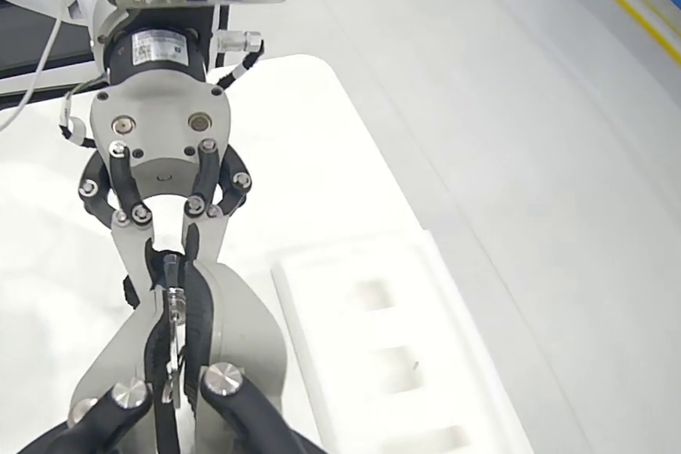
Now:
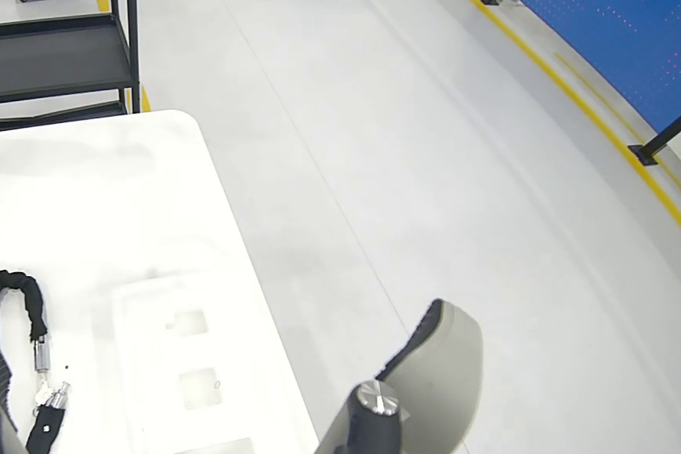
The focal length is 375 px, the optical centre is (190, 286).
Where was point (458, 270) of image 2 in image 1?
[563, 235]
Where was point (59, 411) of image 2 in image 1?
hidden
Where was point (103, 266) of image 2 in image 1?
[257, 233]
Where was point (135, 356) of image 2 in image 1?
[320, 334]
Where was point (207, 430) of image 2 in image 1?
[411, 417]
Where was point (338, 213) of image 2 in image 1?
[431, 174]
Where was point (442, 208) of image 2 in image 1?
[542, 166]
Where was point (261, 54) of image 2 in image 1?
[332, 2]
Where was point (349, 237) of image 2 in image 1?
[445, 200]
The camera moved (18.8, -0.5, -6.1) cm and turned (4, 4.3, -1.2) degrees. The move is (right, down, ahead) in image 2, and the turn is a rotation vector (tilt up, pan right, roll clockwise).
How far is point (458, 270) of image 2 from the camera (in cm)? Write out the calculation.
Same point in image 1: (563, 235)
Lens distortion: too large to triangulate
Depth by eye ≈ 133.2 cm
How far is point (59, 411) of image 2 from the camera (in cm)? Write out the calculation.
Same point in image 1: hidden, so can't triangulate
Depth by eye ≈ 47.7 cm
